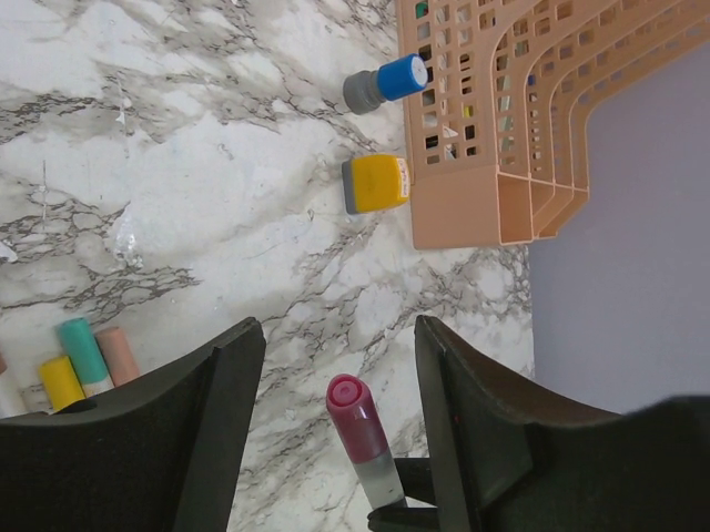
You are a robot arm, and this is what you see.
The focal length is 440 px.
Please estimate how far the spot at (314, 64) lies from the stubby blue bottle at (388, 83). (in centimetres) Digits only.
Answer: 5.9
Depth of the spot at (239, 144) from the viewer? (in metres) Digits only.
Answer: 0.279
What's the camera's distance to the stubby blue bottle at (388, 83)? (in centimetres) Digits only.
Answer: 33.3
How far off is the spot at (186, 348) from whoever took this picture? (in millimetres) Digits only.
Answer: 249
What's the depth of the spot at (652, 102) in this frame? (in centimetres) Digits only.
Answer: 57.3
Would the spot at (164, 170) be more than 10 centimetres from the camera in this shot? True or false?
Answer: true
